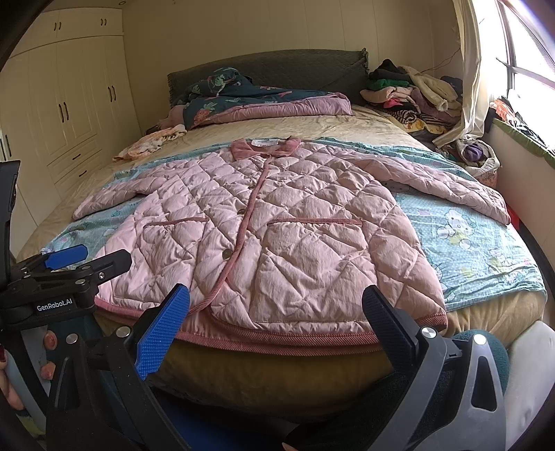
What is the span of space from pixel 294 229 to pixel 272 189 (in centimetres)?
15.4

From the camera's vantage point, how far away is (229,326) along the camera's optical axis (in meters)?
0.216

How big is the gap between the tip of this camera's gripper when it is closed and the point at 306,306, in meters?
0.101

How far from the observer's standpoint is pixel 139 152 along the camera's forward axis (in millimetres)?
1009

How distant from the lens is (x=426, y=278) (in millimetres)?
199

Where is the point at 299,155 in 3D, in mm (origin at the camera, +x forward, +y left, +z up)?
(586, -66, 207)

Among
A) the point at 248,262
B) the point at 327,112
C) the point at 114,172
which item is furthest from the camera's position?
the point at 327,112

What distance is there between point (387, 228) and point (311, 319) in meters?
0.180

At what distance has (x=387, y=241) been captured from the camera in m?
0.263

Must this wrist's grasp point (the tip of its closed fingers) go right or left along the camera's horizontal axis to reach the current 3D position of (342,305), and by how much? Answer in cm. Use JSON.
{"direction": "right", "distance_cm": 6.9}

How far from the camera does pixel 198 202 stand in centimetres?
41.3

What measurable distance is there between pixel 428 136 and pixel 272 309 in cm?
188.8

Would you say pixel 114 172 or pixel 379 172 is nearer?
pixel 379 172

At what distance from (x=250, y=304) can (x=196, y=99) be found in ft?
5.781

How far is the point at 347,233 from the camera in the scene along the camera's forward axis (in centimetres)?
28.7

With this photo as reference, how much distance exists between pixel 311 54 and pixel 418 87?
3.551 feet

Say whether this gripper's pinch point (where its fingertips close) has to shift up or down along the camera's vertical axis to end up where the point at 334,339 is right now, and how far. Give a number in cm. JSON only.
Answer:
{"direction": "down", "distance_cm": 7.9}

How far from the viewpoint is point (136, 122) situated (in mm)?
2232

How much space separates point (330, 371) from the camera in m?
0.193

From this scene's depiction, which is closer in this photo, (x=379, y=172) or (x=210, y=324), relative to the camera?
(x=210, y=324)

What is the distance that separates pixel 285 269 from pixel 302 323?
6.9 cm

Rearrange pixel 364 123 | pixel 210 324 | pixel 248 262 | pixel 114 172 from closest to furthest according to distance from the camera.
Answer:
1. pixel 210 324
2. pixel 248 262
3. pixel 114 172
4. pixel 364 123

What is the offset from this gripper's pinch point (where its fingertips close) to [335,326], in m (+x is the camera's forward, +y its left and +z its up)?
(0.071, -0.062, -0.066)

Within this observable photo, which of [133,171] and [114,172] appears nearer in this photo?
[133,171]

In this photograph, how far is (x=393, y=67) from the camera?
1.350 metres

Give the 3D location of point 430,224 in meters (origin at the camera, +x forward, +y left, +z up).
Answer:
(0.319, -0.287, 0.006)

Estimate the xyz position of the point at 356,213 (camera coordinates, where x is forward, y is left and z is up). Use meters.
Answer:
(0.325, -0.129, 0.023)
